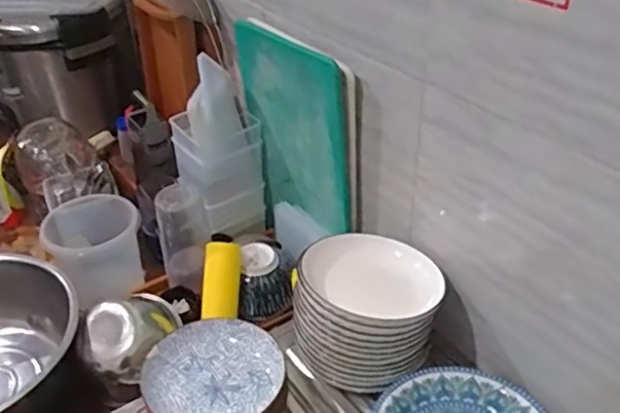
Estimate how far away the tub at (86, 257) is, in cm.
120.4
